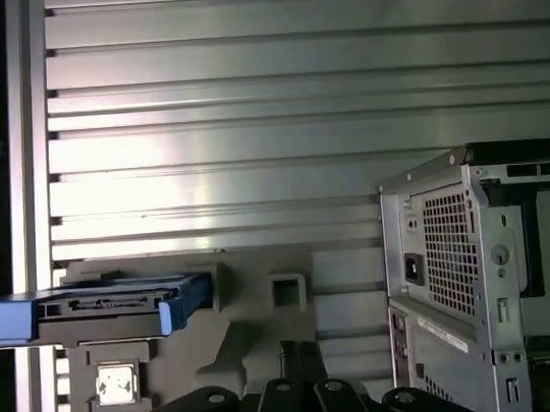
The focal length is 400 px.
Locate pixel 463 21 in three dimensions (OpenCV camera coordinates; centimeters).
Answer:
(18.2, -17.8, 38.5)

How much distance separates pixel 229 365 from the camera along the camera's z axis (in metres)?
0.227

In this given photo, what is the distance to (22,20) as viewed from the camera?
1.241 ft

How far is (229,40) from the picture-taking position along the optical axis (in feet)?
1.247

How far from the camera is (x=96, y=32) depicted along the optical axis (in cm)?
37.9

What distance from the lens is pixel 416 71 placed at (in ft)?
1.248

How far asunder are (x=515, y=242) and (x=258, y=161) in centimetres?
22.8

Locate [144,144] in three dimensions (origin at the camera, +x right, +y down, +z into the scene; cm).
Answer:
(-12.1, -5.6, 37.2)

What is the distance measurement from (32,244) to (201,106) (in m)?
0.201

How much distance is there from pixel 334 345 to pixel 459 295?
143 mm

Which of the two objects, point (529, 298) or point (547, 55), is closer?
point (529, 298)

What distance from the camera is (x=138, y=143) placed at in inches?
14.63

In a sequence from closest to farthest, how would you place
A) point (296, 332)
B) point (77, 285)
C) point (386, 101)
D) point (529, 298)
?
1. point (529, 298)
2. point (77, 285)
3. point (296, 332)
4. point (386, 101)

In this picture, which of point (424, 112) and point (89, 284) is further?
point (424, 112)

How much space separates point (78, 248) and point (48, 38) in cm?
20.2

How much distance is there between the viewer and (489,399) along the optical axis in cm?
19.8

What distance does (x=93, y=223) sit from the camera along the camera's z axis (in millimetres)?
366

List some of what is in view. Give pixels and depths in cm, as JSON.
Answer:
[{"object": "grey fixture block", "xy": [256, 303], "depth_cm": 35.6}]
